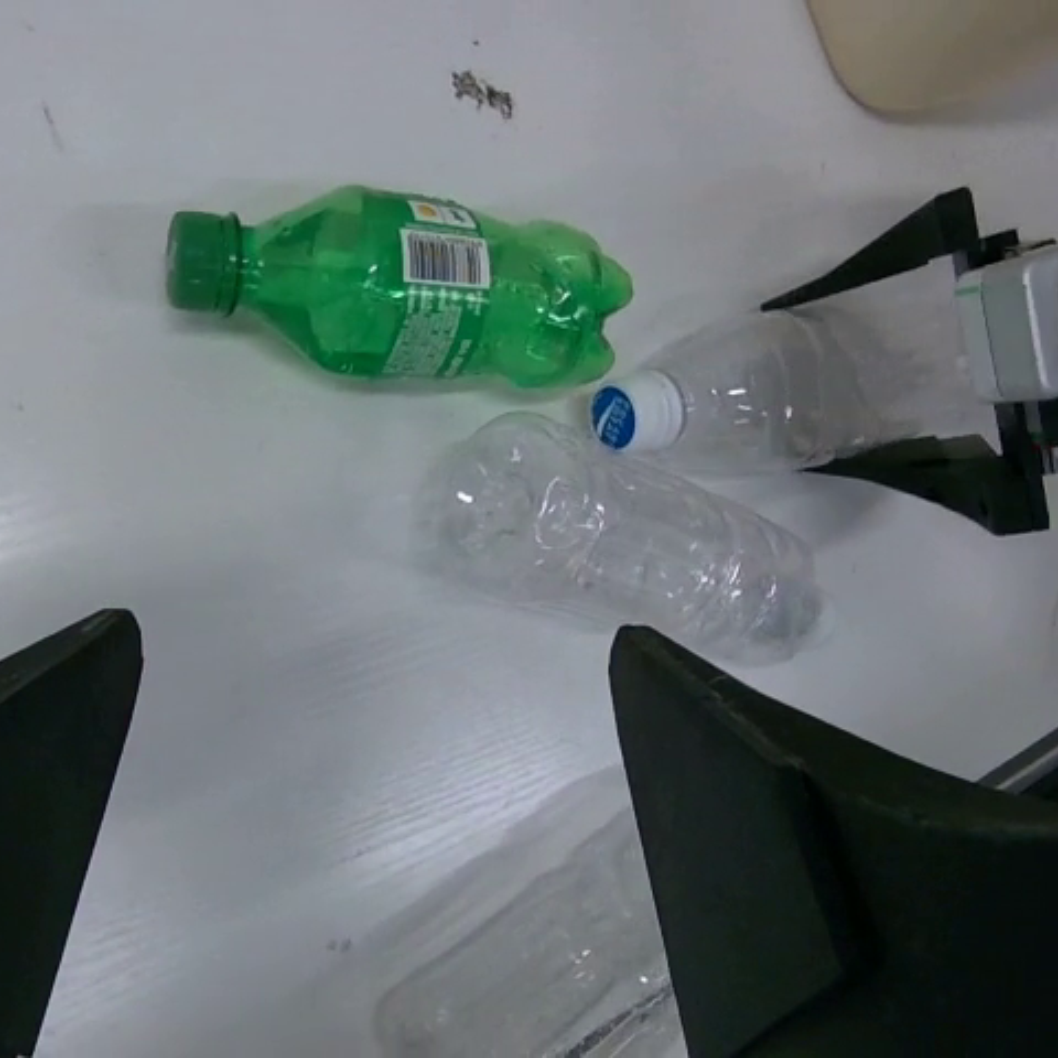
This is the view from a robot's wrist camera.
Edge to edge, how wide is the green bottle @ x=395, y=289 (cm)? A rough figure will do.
It measures about 6 cm.
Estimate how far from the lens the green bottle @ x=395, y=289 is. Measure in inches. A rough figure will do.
Around 11 in.
